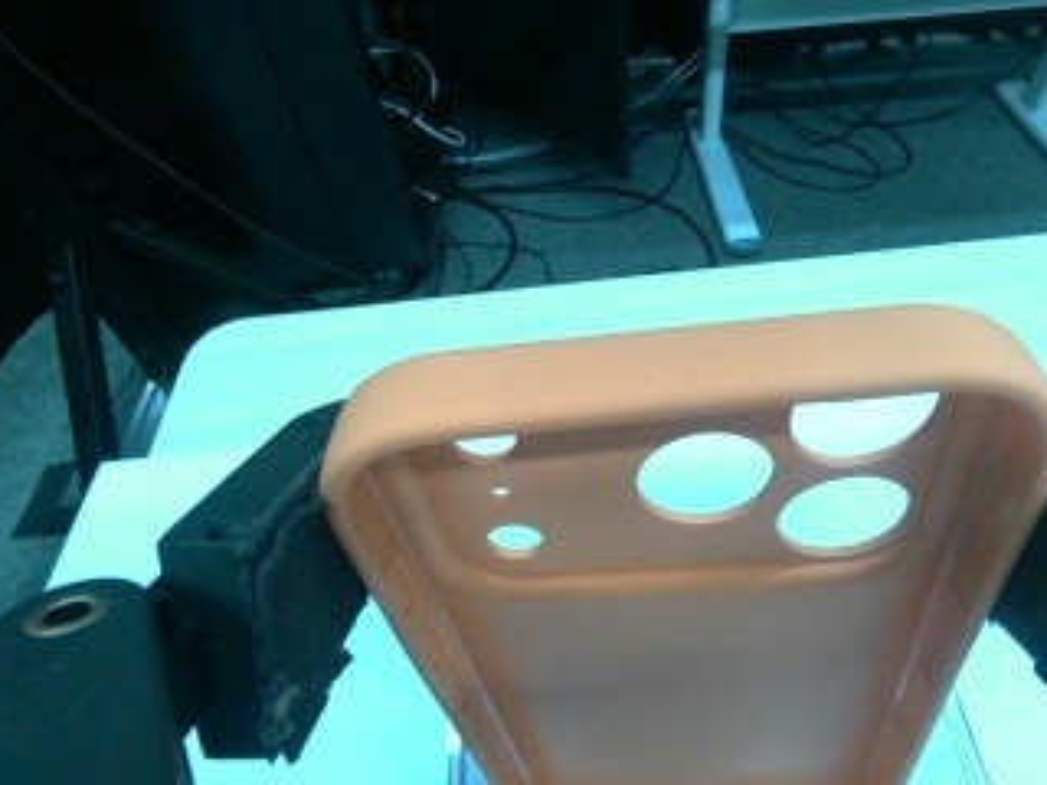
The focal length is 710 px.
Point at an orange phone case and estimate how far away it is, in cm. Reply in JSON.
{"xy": [659, 632], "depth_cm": 9.6}
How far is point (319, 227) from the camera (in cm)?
118.7
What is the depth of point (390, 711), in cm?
21.6
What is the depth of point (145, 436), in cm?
112.8
